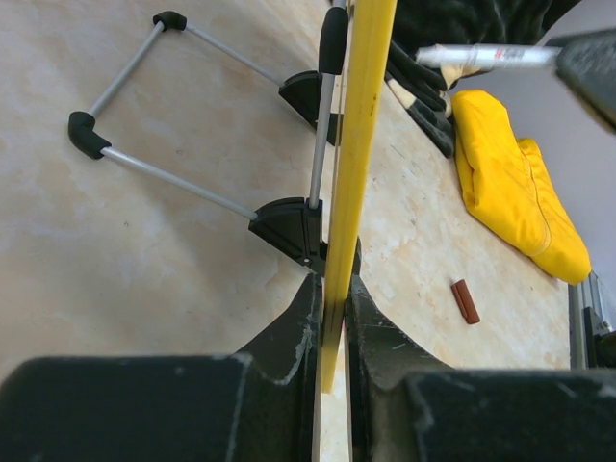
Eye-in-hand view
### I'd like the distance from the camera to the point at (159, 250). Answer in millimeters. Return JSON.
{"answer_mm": 207}

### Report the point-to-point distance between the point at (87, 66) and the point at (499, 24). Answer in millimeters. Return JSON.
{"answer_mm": 536}

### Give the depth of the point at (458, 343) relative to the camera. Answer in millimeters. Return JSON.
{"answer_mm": 341}

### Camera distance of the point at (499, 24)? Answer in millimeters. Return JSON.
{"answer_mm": 554}

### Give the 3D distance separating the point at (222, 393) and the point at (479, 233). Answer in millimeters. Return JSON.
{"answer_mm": 514}

